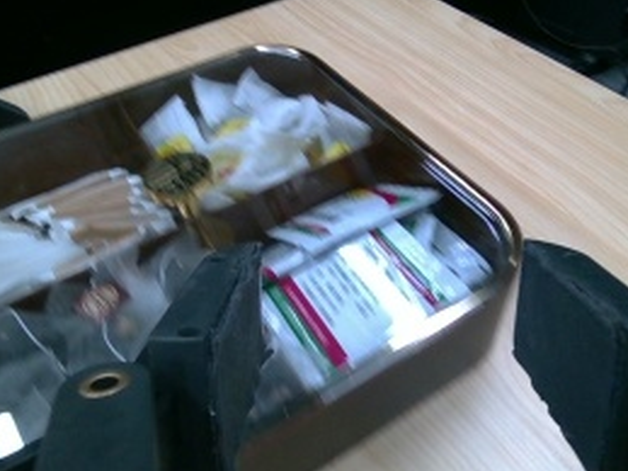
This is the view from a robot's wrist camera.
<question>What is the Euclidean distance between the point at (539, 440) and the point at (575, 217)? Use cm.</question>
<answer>Straight line: 15.5 cm.</answer>
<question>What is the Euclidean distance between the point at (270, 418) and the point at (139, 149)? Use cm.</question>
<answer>Straight line: 23.9 cm.</answer>
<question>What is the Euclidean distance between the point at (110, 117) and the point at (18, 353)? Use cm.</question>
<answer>Straight line: 17.4 cm.</answer>
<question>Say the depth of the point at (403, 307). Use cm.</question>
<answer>23.1 cm.</answer>
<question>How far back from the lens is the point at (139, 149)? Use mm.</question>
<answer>It's 368 mm away.</answer>
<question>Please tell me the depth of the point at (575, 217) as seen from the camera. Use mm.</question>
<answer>Roughly 329 mm from the viewpoint.</answer>
